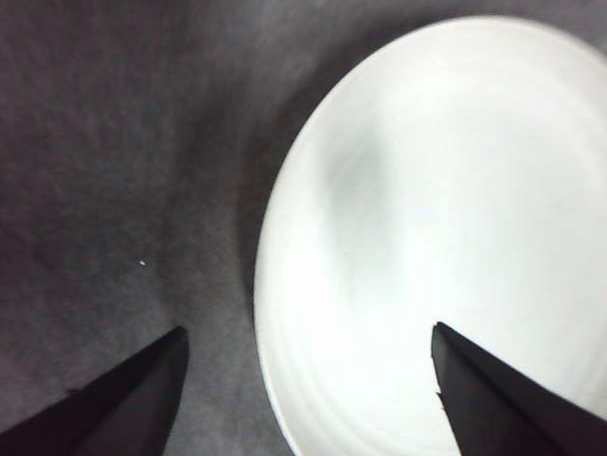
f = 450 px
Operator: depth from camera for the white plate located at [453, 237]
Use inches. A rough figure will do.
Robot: 7 inches
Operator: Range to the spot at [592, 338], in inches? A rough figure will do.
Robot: 8 inches
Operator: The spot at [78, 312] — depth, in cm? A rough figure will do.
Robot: 15 centimeters
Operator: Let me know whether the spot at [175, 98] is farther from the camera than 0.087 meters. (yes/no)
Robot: Yes
